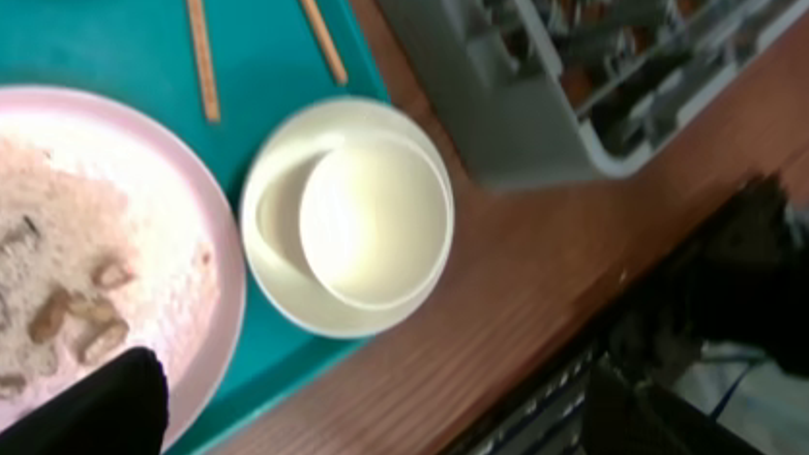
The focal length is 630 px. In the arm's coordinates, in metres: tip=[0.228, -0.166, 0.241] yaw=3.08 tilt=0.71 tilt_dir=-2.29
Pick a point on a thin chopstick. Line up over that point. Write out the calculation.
Thin chopstick: at (333, 66)
Spot straight below the gripper: (146, 262)
Error right in the image ≈ 0.099 m
Error up in the image ≈ 0.109 m
Image right, in the arm's axes = (cos(yaw), sin(yaw)) = (cos(3.08), sin(3.08)) = (-0.998, 0.062)
Image up, in the arm's axes = (-sin(yaw), cos(yaw)) = (-0.062, -0.998)
Move = error right · image right + error up · image up = 0.099 · (-0.998, 0.062) + 0.109 · (-0.062, -0.998) = (-0.106, -0.103) m
New position = tip + move = (0.228, -0.166) + (-0.106, -0.103) = (0.122, -0.269) m
Length of the move = √((-0.106)² + (-0.103)²) = 0.148 m
Lined up before the move (within 0.02 m)? 0.148 ≥ 0.02, so no
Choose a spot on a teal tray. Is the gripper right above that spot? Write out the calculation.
Teal tray: at (24, 18)
Spot straight below the gripper: (146, 262)
Error right in the image ≈ -0.059 m
Error up in the image ≈ 0.116 m
Image right, in the arm's axes = (cos(yaw), sin(yaw)) = (cos(3.08), sin(3.08)) = (-0.998, 0.062)
Image up, in the arm's axes = (-sin(yaw), cos(yaw)) = (-0.062, -0.998)
Move = error right · image right + error up · image up = -0.059 · (-0.998, 0.062) + 0.116 · (-0.062, -0.998) = (0.052, -0.119) m
New position = tip + move = (0.228, -0.166) + (0.052, -0.119) = (0.280, -0.285) m
Length of the move = √(0.052² + (-0.119)²) = 0.130 m
Lined up (within 0.02 m)? 0.130 ≥ 0.02, so no
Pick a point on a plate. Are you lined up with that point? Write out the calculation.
Plate: at (68, 121)
Spot straight below the gripper: (146, 262)
Error right in the image ≈ -0.038 m
Error up in the image ≈ 0.066 m
Image right, in the arm's axes = (cos(yaw), sin(yaw)) = (cos(3.08), sin(3.08)) = (-0.998, 0.062)
Image up, in the arm's axes = (-sin(yaw), cos(yaw)) = (-0.062, -0.998)
Move = error right · image right + error up · image up = -0.038 · (-0.998, 0.062) + 0.066 · (-0.062, -0.998) = (0.034, -0.068) m
New position = tip + move = (0.228, -0.166) + (0.034, -0.068) = (0.262, -0.234) m
Length of the move = √(0.034² + (-0.068)²) = 0.076 m
Lined up (within 0.02 m)? 0.076 ≥ 0.02, so no
